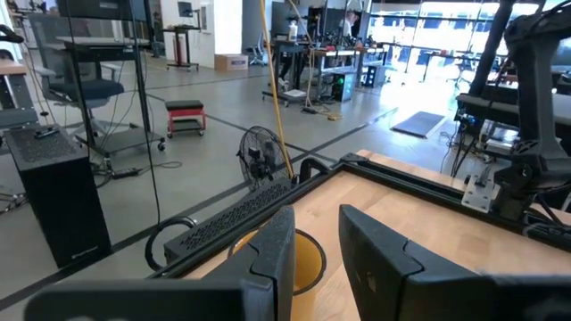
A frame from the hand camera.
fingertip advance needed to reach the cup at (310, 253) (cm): 20.5
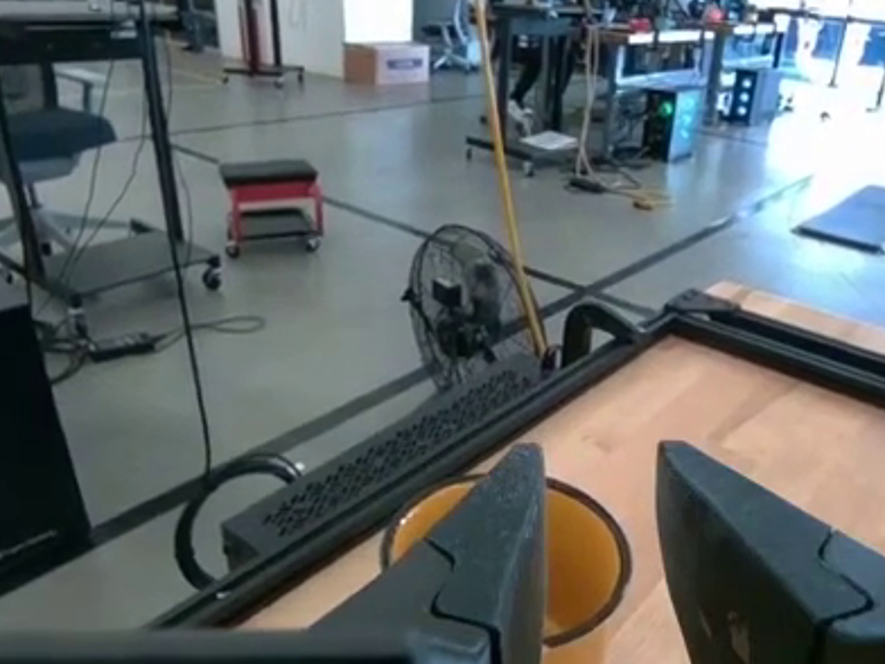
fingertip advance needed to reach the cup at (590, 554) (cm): 20.7
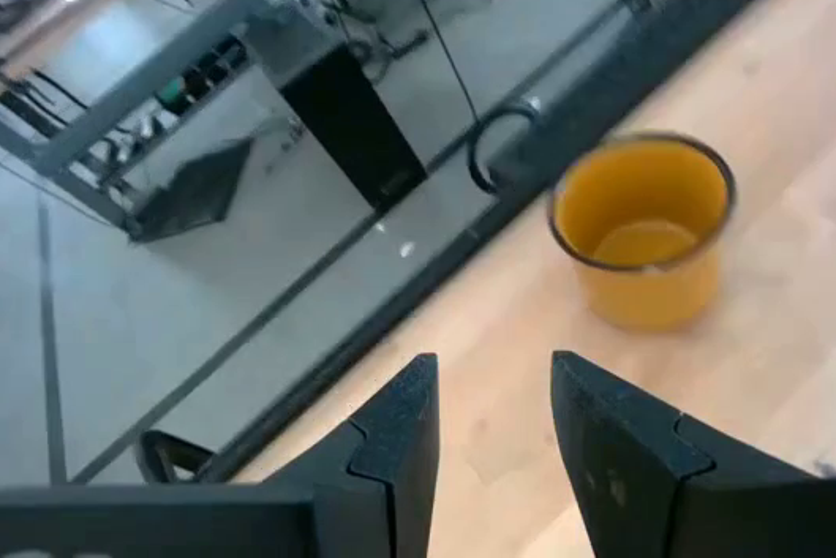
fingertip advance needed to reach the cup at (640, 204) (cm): 28.8
